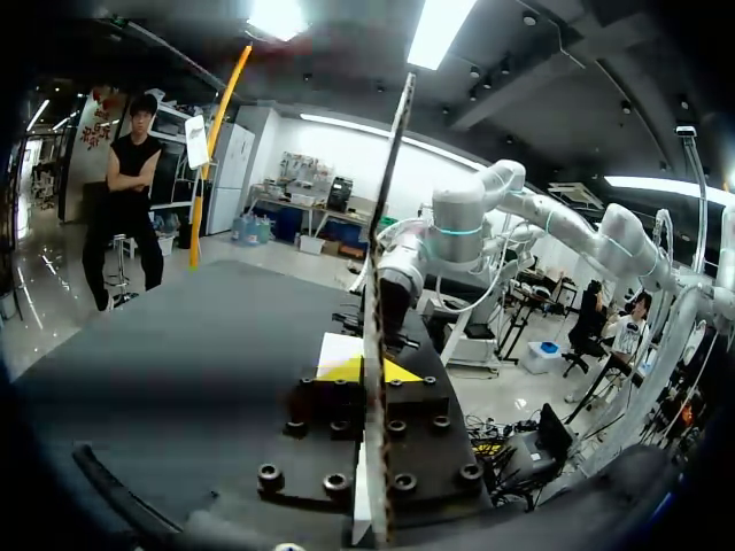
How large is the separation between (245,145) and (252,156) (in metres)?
0.393

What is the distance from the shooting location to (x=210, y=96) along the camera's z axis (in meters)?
2.729

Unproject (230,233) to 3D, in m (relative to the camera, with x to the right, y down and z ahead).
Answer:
(-2.570, -0.665, 3.925)

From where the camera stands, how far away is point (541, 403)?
144.9cm

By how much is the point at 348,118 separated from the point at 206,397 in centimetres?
490.8

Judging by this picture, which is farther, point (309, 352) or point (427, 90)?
point (427, 90)

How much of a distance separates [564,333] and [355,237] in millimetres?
4604

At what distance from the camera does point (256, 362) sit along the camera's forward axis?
13.41 inches

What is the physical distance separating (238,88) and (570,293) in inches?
376.56

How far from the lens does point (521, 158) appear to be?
163.98 inches

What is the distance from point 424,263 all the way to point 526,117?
164.47 inches

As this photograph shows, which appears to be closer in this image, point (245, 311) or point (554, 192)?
point (245, 311)

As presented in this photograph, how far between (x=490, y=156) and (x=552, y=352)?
4.005 m

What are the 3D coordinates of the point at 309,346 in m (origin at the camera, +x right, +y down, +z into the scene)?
(-0.112, 0.144, 0.430)

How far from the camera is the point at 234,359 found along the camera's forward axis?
12.76 inches

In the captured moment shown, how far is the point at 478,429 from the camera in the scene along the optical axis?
3.672ft

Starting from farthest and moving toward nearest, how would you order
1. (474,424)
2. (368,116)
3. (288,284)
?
(368,116), (474,424), (288,284)

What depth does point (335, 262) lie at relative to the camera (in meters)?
4.025

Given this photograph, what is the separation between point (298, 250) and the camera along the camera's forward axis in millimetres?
4048

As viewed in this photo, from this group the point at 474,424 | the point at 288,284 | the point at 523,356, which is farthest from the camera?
the point at 523,356

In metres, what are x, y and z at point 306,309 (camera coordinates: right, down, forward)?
(-0.153, 0.096, 0.567)

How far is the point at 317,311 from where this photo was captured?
0.573 metres

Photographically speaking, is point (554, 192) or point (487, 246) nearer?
point (487, 246)
